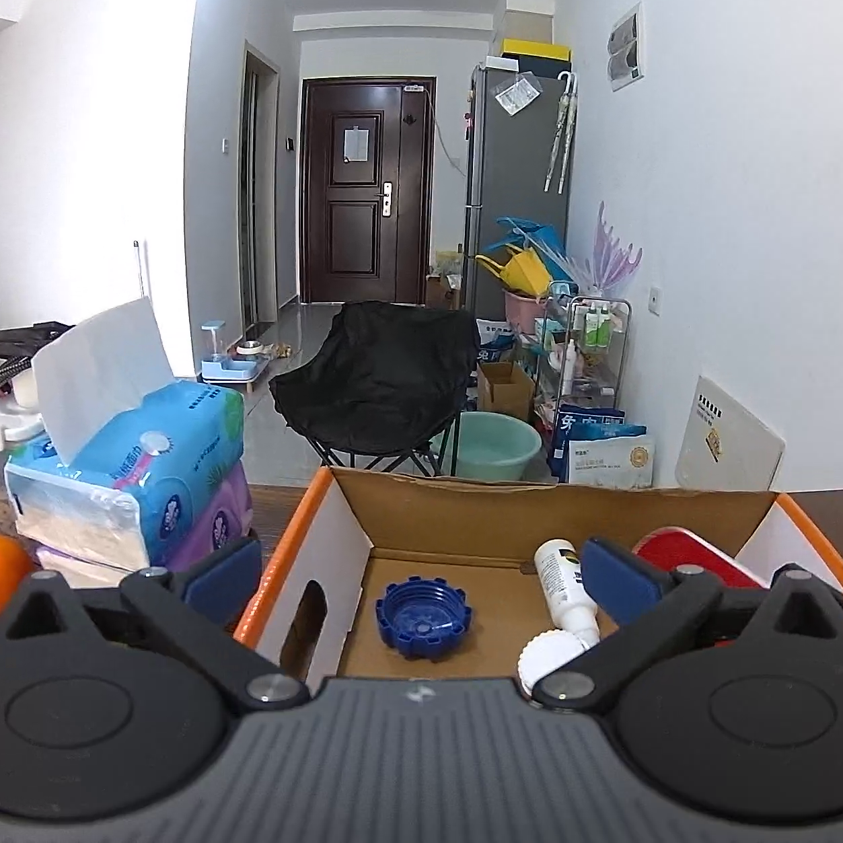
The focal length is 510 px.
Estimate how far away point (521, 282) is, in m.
2.362
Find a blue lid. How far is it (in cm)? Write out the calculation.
Pixel: (423, 616)
Endpoints: (376, 616), (470, 619)
Span in the image = sqrt((470 - 376)**2 + (619 - 616)**2) = 94 px
Actual span ~ 5.2 cm
Distance = focal length * actual span / span in the image = 510 * 5.2 / 94 = 28.2 cm
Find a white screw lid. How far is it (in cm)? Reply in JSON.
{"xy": [550, 650], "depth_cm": 23.2}
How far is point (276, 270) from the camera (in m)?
3.664
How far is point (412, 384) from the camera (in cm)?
148.7
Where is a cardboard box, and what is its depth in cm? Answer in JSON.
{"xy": [363, 531], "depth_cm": 33.1}
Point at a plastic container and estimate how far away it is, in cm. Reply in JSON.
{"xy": [498, 446], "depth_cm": 183.8}
